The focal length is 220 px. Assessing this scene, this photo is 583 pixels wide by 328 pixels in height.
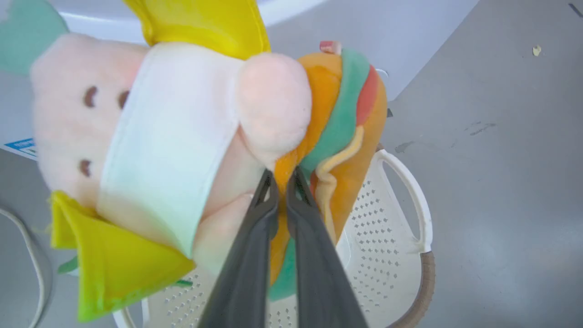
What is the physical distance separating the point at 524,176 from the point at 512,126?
11.7 cm

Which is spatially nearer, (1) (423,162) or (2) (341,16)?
(2) (341,16)

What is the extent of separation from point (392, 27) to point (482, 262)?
413 mm

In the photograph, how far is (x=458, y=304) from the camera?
34.3cm

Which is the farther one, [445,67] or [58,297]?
[445,67]

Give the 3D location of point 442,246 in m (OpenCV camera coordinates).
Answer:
(0.270, 0.154, 0.377)

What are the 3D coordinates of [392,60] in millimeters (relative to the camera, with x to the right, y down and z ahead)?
(149, -141, 312)

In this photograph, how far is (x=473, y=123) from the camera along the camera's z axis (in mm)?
468

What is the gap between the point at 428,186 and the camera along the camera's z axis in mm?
415

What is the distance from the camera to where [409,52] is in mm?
305

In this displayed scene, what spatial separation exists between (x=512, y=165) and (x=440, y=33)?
1.155 feet

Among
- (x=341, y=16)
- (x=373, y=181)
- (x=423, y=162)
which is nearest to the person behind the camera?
(x=341, y=16)

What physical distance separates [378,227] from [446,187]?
0.705 feet

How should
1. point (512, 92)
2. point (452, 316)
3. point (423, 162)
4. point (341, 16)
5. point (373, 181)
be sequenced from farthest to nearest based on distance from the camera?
point (512, 92) > point (423, 162) > point (452, 316) > point (373, 181) > point (341, 16)

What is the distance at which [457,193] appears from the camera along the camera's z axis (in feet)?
1.352

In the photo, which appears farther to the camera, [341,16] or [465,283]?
[465,283]

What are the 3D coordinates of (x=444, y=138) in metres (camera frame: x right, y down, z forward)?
(0.326, -0.042, 0.452)

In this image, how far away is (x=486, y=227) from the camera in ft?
1.277

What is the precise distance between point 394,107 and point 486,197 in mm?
248

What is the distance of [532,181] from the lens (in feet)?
1.388

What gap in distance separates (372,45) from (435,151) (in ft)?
0.940

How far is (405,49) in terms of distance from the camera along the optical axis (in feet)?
0.972

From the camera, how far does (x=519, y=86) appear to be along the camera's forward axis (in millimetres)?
508
